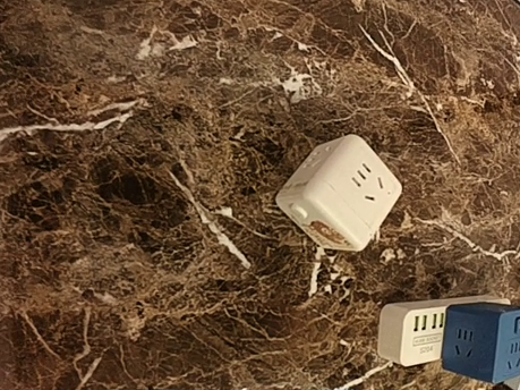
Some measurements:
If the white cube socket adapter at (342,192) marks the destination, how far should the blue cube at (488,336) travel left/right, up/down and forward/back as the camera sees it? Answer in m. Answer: left by 0.12, up by 0.11, back by 0.03
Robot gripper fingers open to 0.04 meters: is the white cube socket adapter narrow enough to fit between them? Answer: no
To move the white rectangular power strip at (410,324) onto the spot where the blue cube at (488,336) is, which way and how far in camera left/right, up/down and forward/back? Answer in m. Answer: right by 0.06, down by 0.01, back by 0.03
